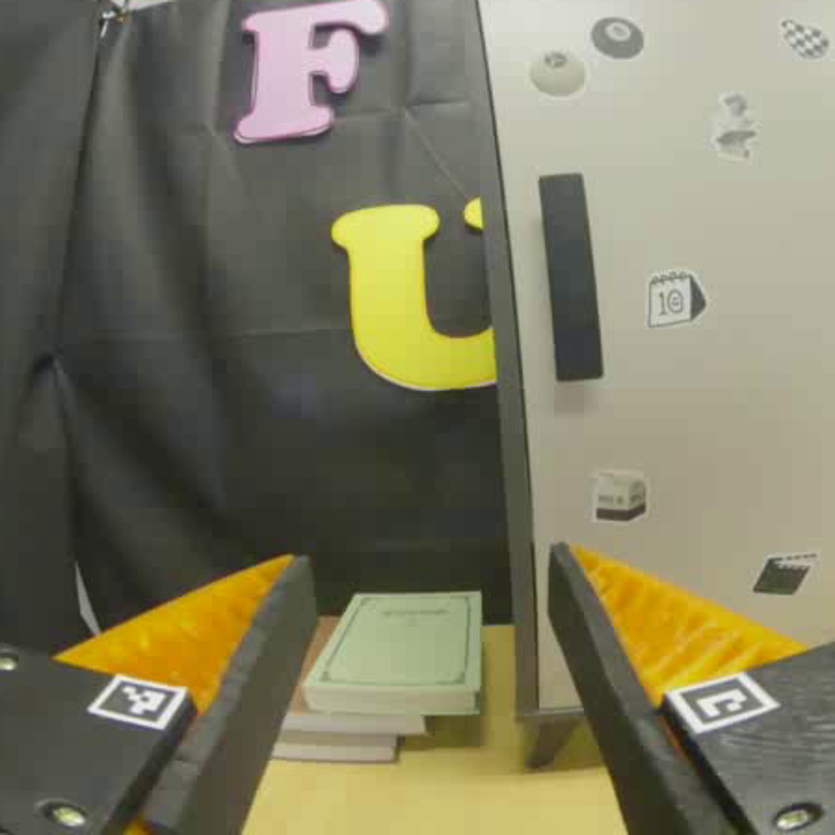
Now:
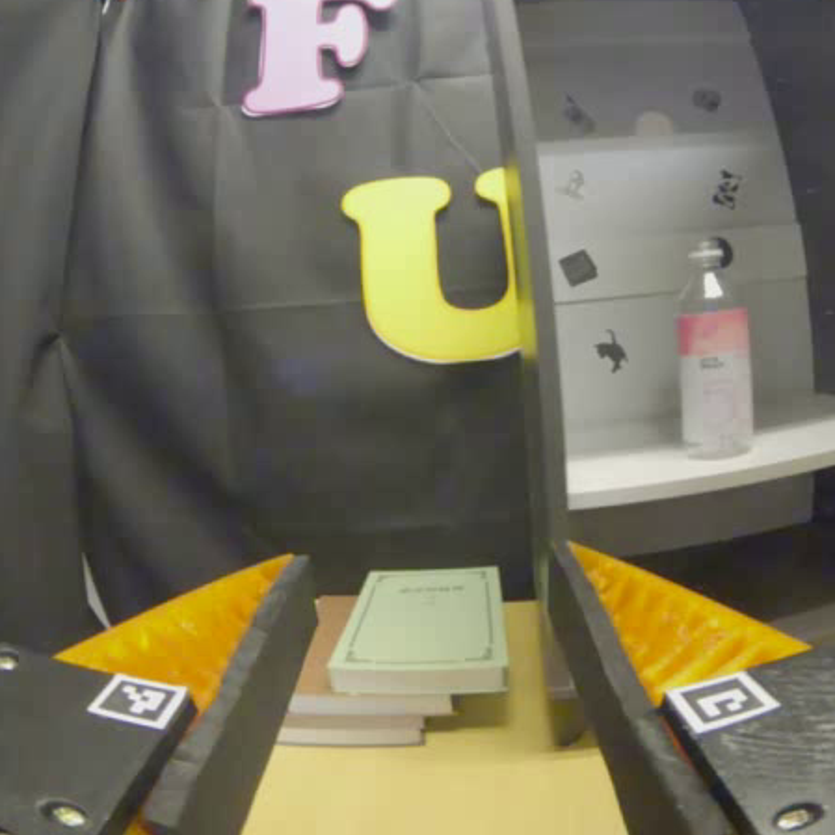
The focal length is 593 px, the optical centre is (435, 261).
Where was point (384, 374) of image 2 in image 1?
[372, 400]
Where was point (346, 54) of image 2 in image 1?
[337, 80]
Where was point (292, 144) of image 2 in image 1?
[284, 170]
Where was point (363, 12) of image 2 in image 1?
[355, 37]
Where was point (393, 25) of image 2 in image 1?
[384, 50]
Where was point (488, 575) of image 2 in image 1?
[470, 599]
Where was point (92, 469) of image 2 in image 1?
[85, 488]
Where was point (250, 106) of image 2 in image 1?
[242, 133]
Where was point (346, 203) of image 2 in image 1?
[336, 230]
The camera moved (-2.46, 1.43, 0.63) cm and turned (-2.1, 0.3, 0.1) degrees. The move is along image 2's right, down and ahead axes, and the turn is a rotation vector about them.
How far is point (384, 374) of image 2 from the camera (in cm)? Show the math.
Same point in image 1: (372, 400)
Lens distortion: too large to triangulate
Depth by eye ≈ 88.9 cm
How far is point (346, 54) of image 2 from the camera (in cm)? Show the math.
Same point in image 1: (337, 80)
Lens distortion: too large to triangulate
Depth by eye ≈ 104.2 cm
